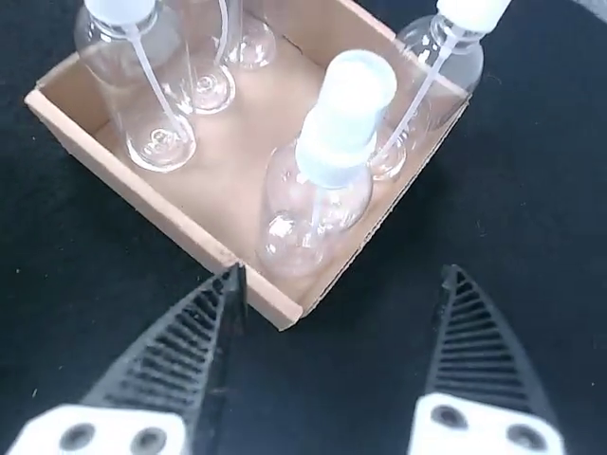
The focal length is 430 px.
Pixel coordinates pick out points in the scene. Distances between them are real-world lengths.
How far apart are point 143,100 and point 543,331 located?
233 mm

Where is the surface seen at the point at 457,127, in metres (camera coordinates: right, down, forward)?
(0.099, -0.059, 0.269)

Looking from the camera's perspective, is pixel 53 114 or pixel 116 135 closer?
pixel 53 114

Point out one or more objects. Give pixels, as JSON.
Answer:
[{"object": "box", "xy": [114, 156]}]

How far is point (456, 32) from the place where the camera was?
16.2 cm

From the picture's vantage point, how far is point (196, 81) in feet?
0.835

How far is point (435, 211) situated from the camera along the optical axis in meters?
0.249

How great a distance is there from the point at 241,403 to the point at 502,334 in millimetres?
146

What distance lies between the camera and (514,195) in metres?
0.259

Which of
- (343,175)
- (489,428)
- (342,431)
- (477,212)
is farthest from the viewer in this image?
(477,212)

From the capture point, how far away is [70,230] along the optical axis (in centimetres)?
21.9

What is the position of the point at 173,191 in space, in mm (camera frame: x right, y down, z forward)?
(-68, -17, 232)

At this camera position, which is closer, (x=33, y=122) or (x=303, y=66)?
(x=33, y=122)

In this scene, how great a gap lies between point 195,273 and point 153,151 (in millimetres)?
67

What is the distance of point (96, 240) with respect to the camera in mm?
220

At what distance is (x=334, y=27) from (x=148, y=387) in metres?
0.212

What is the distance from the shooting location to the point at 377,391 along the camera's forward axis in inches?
8.43

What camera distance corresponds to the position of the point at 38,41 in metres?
0.248
